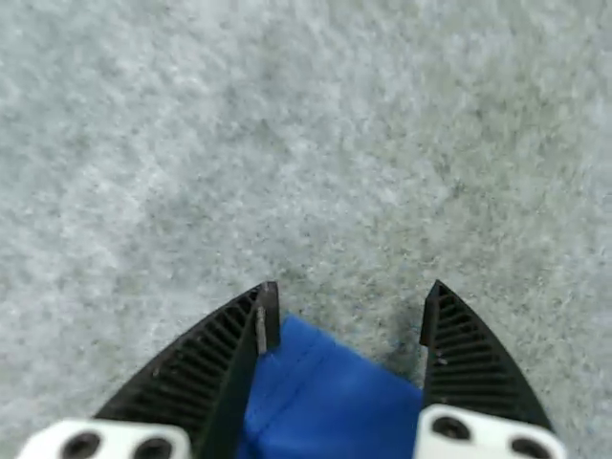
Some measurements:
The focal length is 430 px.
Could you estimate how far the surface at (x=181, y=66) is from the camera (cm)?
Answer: 11.5 cm.
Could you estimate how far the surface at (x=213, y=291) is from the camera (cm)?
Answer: 12.0 cm.
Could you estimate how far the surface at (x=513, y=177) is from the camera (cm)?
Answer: 12.9 cm.
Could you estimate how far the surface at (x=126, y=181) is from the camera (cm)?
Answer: 11.5 cm.
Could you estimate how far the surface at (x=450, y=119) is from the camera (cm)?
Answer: 12.5 cm.
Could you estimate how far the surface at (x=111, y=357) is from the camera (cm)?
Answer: 11.8 cm.
